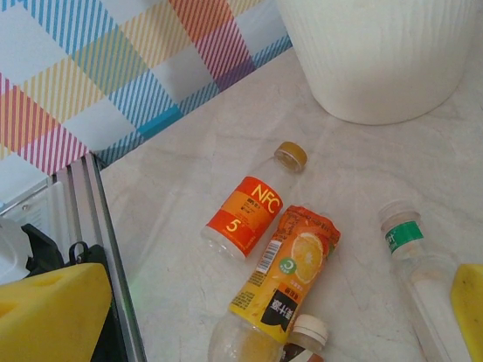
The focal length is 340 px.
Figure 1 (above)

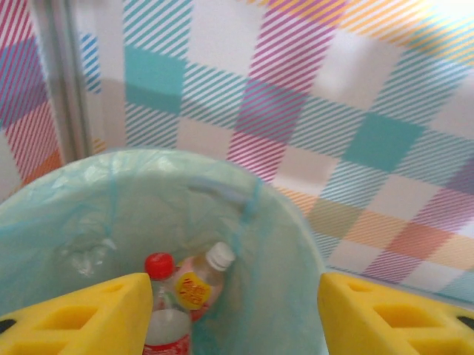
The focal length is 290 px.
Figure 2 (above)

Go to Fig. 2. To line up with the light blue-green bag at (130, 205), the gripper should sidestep left.
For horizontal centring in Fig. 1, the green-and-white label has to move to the left.
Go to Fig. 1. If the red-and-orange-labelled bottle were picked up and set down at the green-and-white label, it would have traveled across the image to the right.
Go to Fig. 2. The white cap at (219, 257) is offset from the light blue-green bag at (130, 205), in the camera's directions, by 9.9 centimeters to the right, 6.5 centimeters down and 2.3 centimeters forward.
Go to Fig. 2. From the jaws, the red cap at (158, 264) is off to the left as seen in the photo.
